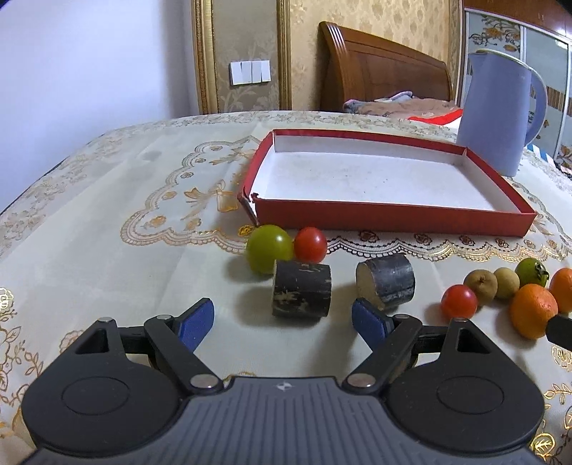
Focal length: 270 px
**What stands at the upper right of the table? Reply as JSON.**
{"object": "blue pitcher"}

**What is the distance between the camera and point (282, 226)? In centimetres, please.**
23.2 centimetres

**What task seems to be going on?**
Picking up small tabletop objects

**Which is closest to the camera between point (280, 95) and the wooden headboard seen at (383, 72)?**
point (280, 95)

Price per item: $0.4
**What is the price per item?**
$0.4

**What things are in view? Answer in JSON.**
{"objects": ["red and white tray", "blue pitcher", "small dark cylinders", "small round fruit-like objects", "patterned tablecloth", "black gripper", "wooden headboard", "wall switch"]}

